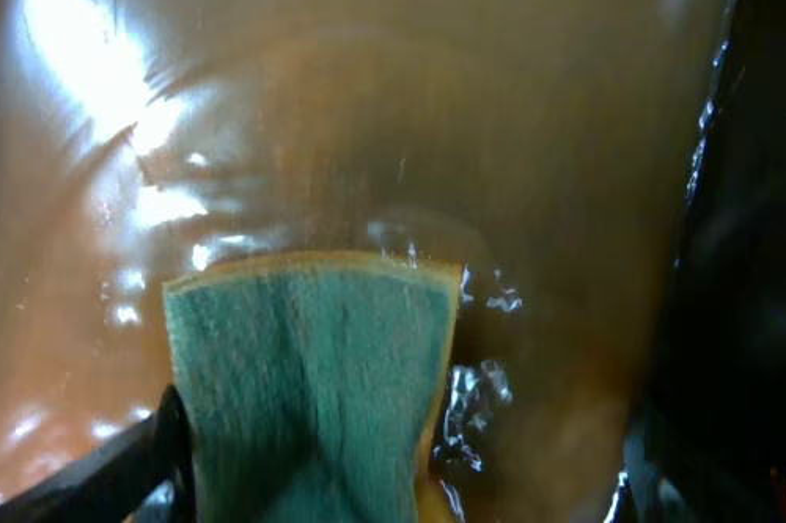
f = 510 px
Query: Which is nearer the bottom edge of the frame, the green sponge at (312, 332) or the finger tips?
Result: the finger tips
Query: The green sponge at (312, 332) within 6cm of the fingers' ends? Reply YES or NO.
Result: YES
